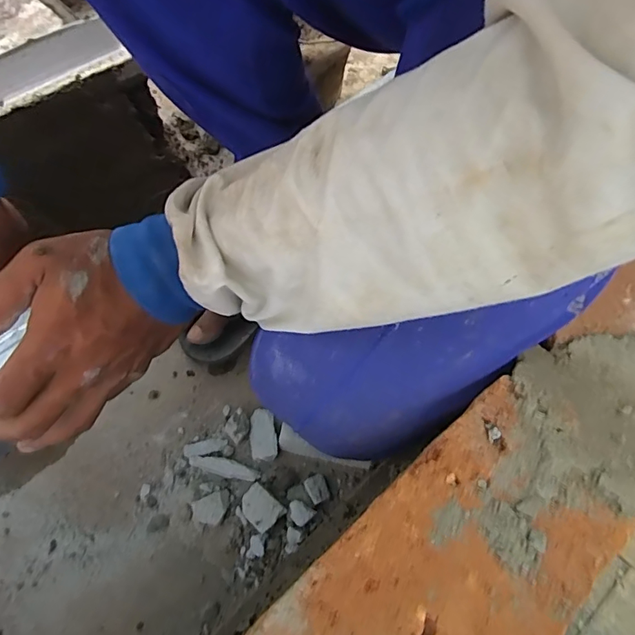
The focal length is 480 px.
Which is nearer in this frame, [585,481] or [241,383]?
[585,481]

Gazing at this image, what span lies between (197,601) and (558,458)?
0.364 meters

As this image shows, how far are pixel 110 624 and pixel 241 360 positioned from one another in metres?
0.276

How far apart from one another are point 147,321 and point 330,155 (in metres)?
0.167

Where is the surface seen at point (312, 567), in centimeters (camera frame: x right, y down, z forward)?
(-0.2, 11.4, 21.7)

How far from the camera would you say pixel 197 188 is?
0.282 metres

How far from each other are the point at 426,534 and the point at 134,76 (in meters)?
0.521

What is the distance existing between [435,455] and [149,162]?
0.515m

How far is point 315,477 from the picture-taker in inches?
18.58

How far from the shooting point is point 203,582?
0.447 m

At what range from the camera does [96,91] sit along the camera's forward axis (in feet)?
1.606

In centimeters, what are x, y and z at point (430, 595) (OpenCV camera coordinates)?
(5.0, 12.3, 21.0)

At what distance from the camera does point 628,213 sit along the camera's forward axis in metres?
0.145

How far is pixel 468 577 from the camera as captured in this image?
21.3cm

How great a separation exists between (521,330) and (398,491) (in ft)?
0.362

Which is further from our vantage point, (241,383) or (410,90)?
(241,383)

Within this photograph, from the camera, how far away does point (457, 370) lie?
0.258 metres

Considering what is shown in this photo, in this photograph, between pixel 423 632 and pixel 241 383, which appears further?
pixel 241 383

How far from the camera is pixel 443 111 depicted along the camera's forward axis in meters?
0.179

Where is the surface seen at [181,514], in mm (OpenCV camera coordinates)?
(-136, 195, 474)

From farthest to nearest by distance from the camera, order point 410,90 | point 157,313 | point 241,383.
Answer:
1. point 241,383
2. point 157,313
3. point 410,90

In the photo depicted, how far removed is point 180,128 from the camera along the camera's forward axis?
71.7cm

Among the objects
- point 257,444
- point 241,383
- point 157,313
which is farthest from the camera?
point 241,383
